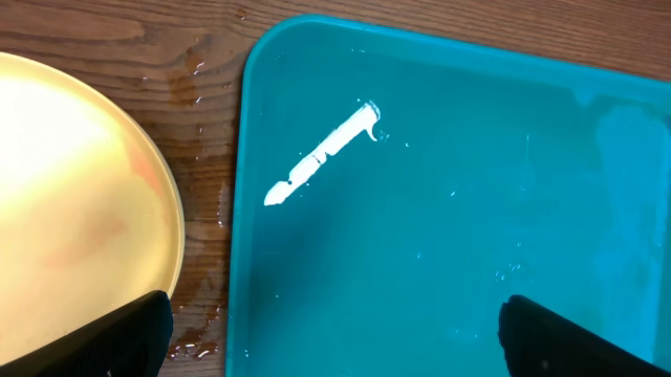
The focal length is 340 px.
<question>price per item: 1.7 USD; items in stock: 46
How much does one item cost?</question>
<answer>One item costs 1.7 USD.</answer>
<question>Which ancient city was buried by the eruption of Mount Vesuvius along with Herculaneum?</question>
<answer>Pompeii</answer>
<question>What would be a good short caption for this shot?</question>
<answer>Blue tray and yellow dish on wet wood</answer>
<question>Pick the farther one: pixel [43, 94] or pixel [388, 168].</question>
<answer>pixel [388, 168]</answer>
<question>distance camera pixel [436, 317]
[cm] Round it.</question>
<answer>26</answer>
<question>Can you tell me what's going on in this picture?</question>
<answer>A blue tray with a long white strip-like mark or piece and some water drops in it sits on a dark wooden surface beside a round, pale yellow dish, with two black gripper tips at the bottom.</answer>
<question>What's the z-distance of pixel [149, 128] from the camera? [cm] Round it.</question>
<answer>21</answer>
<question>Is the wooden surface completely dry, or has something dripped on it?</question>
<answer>It is wet, with drops and small puddles of liquid on it.</answer>
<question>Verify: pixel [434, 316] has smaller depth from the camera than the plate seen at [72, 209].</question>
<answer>No.</answer>
